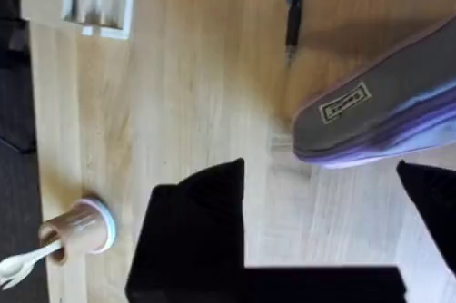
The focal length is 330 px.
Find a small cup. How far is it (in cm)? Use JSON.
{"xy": [83, 227], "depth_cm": 42.9}
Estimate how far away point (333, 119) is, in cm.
24.8
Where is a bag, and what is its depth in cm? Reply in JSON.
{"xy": [449, 87], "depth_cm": 19.7}
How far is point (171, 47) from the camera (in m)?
0.375
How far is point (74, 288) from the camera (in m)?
0.531
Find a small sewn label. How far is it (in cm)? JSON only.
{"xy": [333, 108], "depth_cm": 25.3}
